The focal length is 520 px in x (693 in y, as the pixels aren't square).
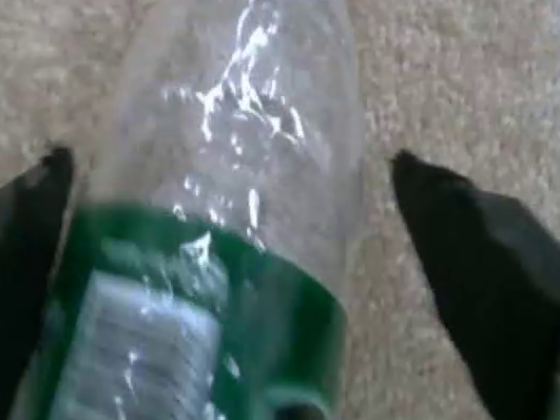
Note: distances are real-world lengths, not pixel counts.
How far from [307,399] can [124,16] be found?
3.92 inches

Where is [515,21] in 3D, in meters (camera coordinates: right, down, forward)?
(0.083, -0.051, 0.197)

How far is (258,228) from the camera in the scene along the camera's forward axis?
3.67 inches

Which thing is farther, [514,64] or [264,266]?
[514,64]

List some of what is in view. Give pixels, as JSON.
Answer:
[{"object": "clear bottle", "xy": [238, 116]}]

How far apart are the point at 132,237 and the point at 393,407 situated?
0.097 metres

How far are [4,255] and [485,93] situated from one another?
0.160 meters

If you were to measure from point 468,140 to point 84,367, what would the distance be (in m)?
0.140

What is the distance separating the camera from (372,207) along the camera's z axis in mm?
165

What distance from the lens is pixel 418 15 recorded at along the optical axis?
0.183m

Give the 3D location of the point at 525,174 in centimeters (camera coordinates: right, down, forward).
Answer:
(8.1, -0.9, 18.7)

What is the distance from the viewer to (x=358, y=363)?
0.155m

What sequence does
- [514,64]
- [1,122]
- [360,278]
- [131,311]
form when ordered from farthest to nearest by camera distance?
[514,64] > [360,278] > [1,122] > [131,311]

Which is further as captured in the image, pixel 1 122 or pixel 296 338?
pixel 1 122

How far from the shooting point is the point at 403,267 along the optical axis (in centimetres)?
16.5

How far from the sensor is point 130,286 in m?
0.088

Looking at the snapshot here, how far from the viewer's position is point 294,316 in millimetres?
97

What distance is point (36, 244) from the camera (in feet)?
0.311
